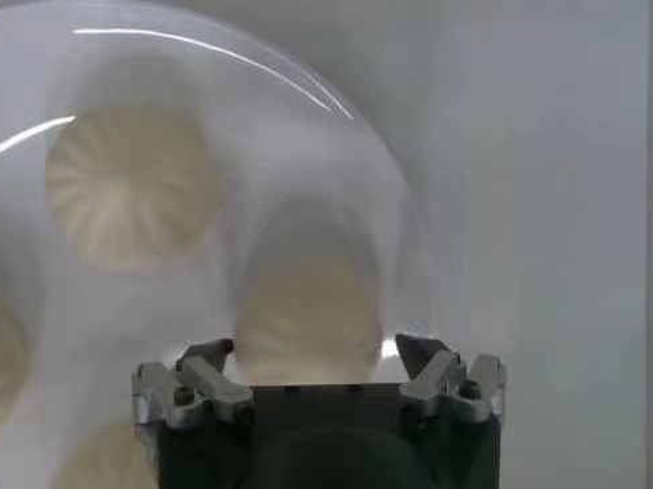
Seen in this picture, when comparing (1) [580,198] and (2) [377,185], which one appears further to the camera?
(1) [580,198]

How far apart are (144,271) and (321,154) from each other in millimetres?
113

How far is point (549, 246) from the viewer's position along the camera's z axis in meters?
0.299

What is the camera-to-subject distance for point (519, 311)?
29.5 centimetres

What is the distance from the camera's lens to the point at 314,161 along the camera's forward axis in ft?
0.789

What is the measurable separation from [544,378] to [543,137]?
0.161 m

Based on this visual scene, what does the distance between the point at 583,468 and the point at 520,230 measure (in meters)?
0.179

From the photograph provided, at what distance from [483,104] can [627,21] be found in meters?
0.122

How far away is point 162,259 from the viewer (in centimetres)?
21.8

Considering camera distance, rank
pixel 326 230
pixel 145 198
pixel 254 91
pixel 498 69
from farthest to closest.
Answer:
1. pixel 498 69
2. pixel 326 230
3. pixel 254 91
4. pixel 145 198

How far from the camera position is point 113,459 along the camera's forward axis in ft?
0.708

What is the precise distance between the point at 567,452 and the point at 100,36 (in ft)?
1.258

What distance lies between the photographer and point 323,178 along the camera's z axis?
0.244 metres

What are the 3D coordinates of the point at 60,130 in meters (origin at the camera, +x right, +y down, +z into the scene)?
(-0.131, -0.056, 0.208)

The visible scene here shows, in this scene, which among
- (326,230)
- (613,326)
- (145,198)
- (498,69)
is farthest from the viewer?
(613,326)

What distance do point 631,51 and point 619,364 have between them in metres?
0.216

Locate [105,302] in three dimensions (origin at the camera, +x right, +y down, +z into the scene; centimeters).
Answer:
(-11.7, 3.0, 22.5)

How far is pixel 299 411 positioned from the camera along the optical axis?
0.490 feet

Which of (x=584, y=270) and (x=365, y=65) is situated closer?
(x=365, y=65)

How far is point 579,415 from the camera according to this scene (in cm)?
31.2

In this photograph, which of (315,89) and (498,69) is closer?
(315,89)

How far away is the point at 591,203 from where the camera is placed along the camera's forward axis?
30.5 cm

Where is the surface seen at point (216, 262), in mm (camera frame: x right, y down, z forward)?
(-61, 10, 239)
